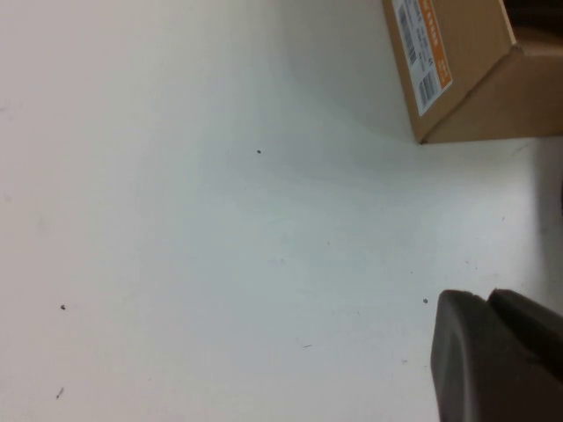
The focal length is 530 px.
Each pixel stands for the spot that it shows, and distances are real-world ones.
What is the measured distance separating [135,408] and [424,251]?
0.739 ft

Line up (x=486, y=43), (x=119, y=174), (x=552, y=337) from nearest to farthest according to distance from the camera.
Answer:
(x=552, y=337), (x=486, y=43), (x=119, y=174)

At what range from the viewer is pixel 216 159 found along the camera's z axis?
0.386 meters

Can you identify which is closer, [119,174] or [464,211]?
[119,174]

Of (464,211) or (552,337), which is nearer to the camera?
(552,337)

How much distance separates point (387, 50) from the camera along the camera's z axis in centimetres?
44.7

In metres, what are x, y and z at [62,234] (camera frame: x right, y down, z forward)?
(-0.140, 0.007, 0.349)

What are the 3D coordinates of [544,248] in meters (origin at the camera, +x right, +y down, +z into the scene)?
(0.205, 0.020, 0.415)

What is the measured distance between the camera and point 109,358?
1.084ft

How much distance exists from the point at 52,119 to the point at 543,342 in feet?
1.180

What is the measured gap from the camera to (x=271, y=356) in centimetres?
34.9

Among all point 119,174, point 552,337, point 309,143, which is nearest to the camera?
point 552,337

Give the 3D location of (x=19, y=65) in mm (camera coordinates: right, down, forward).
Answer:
(-183, -112, 381)

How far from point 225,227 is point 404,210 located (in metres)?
0.136

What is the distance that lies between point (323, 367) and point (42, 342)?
0.176 metres

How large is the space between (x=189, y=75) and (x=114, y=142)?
0.078 m

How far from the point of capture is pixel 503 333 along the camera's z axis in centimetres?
9.1

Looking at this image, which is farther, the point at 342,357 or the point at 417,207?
the point at 417,207

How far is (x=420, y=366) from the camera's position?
0.366 metres

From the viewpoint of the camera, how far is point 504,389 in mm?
73

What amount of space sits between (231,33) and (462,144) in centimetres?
20.4

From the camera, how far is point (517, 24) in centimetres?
46.6

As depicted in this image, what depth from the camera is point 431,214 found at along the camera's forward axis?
0.405 m
